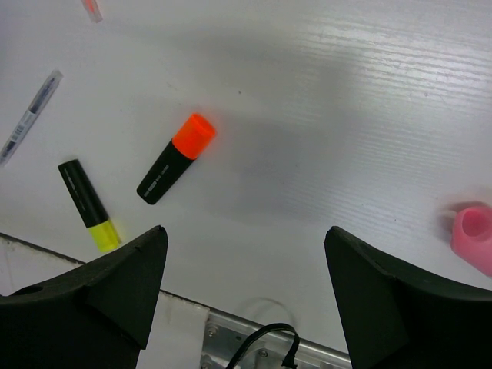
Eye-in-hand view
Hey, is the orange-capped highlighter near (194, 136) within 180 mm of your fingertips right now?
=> yes
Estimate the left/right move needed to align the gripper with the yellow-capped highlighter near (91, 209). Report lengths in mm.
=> 167 to the left
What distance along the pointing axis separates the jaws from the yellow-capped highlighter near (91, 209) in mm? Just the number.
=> 113
